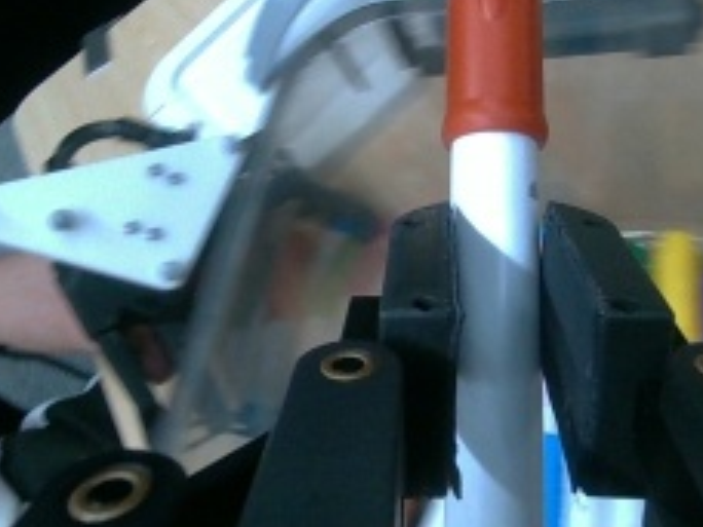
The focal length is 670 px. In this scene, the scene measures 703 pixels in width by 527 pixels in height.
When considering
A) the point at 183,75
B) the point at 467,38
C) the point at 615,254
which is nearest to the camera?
the point at 615,254

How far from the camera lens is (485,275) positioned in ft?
0.334

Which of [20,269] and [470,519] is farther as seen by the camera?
[20,269]

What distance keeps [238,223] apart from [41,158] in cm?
34.6

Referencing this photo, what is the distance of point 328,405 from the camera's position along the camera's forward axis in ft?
0.225

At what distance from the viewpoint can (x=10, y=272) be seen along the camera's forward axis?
32.2cm

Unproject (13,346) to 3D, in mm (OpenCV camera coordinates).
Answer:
(-156, 39, 336)

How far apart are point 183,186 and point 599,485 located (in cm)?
18.7

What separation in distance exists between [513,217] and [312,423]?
2.16 inches

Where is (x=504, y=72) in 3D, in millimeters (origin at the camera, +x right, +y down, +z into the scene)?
(27, -33, 112)

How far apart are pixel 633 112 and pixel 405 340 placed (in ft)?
0.618

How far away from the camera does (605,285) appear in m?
0.078

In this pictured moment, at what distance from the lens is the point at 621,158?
0.269m

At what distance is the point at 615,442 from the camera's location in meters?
0.077

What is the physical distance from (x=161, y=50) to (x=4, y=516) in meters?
0.306

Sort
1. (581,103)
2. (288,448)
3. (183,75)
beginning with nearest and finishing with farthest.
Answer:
1. (288,448)
2. (581,103)
3. (183,75)

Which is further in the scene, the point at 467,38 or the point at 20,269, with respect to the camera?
the point at 20,269

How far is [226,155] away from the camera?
0.242 m

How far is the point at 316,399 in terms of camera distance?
70 mm

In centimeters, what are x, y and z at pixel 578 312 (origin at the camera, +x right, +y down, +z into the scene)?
(2.9, 0.6, 8.2)

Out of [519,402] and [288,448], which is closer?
[288,448]

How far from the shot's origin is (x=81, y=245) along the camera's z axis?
0.728ft

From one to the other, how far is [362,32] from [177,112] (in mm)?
253
